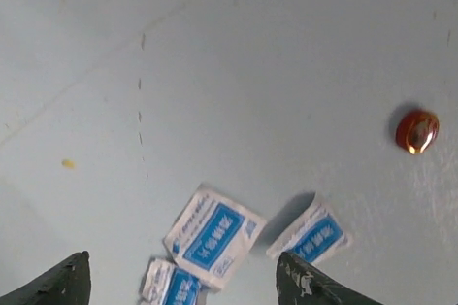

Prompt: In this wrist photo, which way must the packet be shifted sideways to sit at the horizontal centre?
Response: left

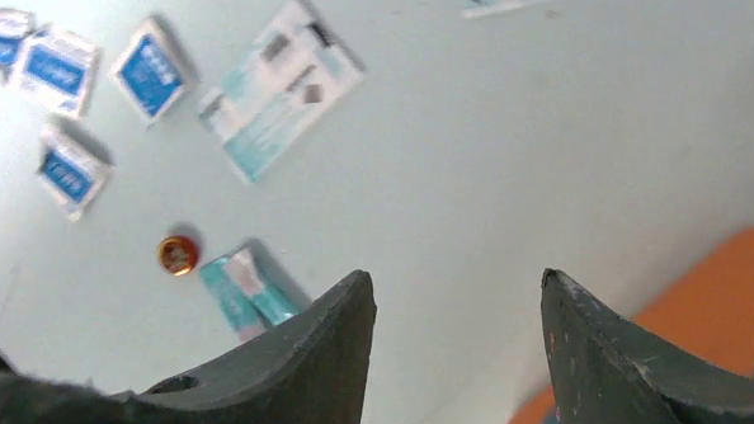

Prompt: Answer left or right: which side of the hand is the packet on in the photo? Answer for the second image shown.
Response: left

